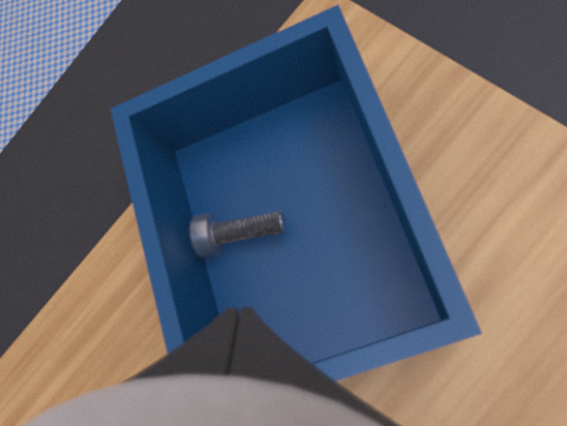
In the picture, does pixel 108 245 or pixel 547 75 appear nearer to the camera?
pixel 547 75

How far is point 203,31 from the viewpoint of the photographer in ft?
0.646

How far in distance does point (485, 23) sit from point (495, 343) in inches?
4.35

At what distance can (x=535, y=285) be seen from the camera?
0.143 metres

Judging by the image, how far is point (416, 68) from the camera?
0.169 metres

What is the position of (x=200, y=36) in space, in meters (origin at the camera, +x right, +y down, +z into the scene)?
(-0.035, -0.074, 0.197)

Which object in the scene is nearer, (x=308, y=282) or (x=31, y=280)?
(x=308, y=282)

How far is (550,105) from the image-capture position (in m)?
0.155

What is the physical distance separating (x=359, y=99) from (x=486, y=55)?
6.3cm

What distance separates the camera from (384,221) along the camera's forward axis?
0.156 metres

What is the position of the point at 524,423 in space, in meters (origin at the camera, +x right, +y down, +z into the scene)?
(0.070, 0.061, 0.136)

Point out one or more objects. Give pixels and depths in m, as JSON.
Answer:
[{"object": "bolt", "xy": [218, 232], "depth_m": 0.158}, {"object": "tray", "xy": [327, 191], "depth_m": 0.163}]

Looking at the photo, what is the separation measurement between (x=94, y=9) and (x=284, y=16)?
1.188m

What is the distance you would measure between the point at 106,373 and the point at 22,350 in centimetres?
3.9

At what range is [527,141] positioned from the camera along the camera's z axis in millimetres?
153

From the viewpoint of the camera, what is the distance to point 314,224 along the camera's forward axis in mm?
162

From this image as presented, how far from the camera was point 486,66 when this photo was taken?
16.4 cm
